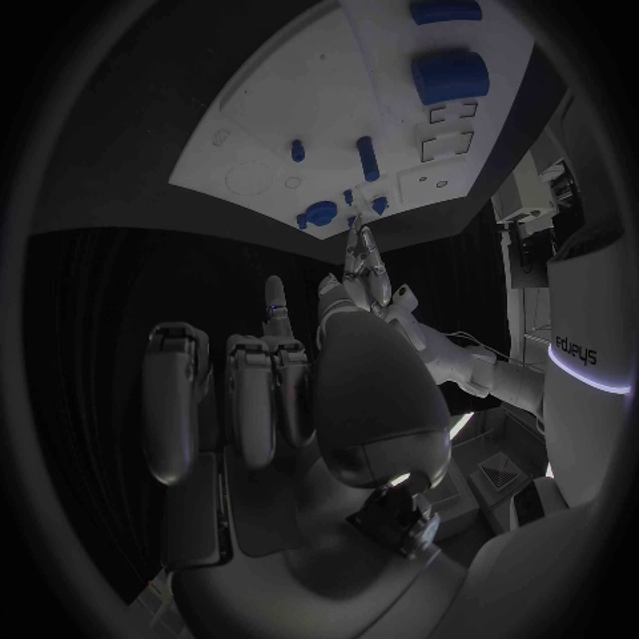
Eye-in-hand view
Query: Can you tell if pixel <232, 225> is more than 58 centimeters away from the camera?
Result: no
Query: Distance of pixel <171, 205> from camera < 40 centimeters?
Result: yes
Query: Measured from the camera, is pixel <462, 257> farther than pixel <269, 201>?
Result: yes
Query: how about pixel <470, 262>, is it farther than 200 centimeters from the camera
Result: no
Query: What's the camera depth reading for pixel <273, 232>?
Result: roughly 40.9 centimeters
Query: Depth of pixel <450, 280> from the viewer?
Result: roughly 128.1 centimeters
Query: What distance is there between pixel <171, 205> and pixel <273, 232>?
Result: roughly 24.0 centimeters
